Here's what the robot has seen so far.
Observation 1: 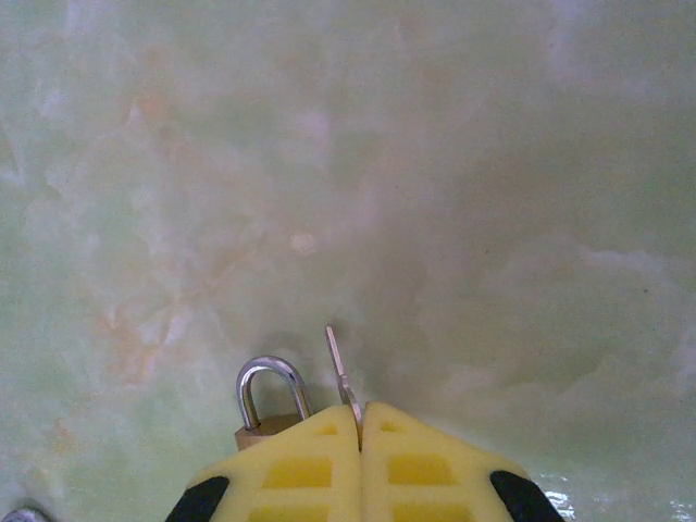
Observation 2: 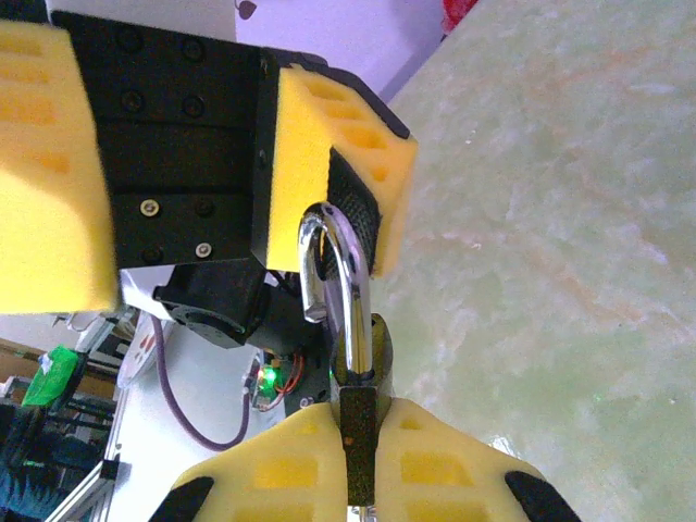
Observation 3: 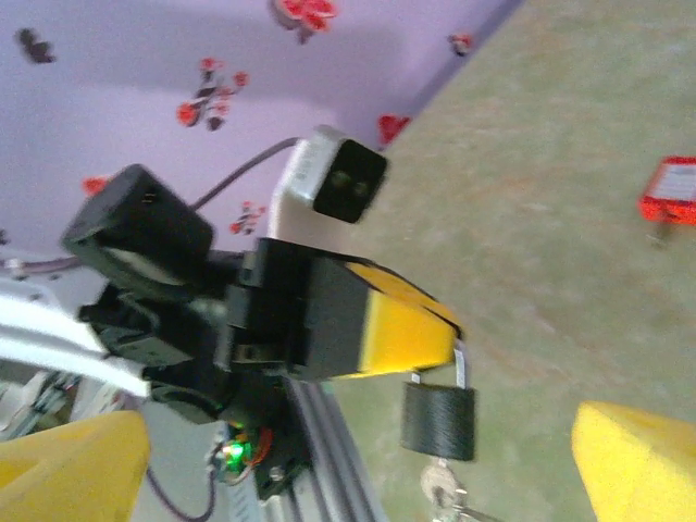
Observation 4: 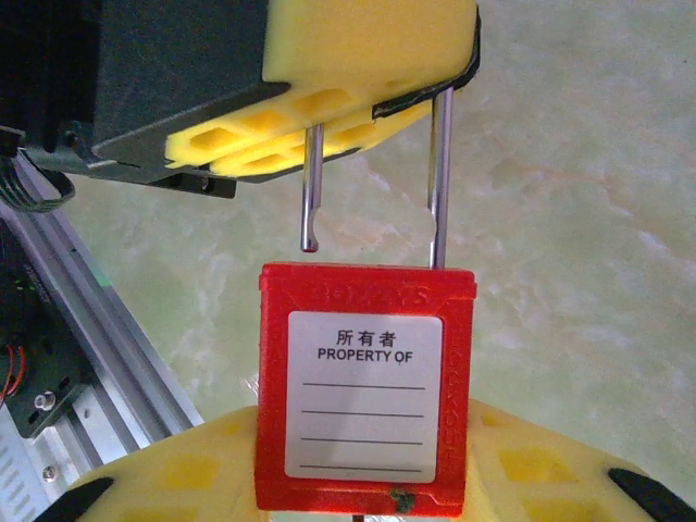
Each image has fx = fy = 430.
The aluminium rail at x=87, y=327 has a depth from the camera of 327 mm.
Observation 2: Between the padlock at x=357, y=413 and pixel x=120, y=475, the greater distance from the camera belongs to pixel x=120, y=475.
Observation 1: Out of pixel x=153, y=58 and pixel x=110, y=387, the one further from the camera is pixel x=110, y=387.
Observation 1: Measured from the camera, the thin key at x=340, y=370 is 105 mm away.
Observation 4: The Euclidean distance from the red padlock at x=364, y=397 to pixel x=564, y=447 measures 34 mm.
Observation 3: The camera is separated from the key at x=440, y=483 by 173 mm.
